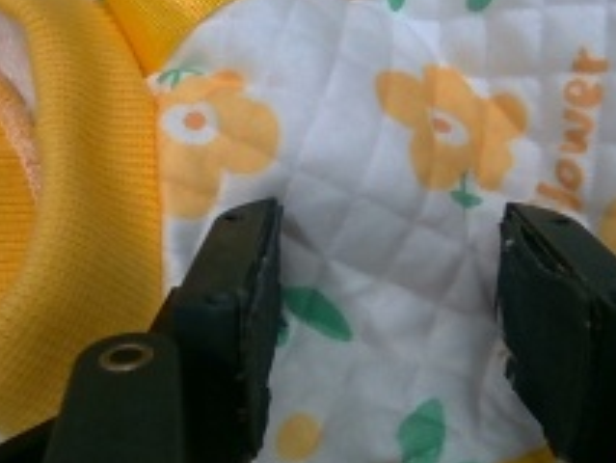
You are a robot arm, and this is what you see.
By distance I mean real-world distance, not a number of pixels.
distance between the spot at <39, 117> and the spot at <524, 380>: 77 millimeters.
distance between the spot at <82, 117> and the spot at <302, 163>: 32 millimeters.
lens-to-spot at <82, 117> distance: 89 millimeters.
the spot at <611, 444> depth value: 70 millimeters.
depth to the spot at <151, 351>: 65 millimeters.
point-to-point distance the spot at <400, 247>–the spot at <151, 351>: 52 millimeters.
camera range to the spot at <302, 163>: 90 millimeters.
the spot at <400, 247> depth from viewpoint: 105 millimeters.
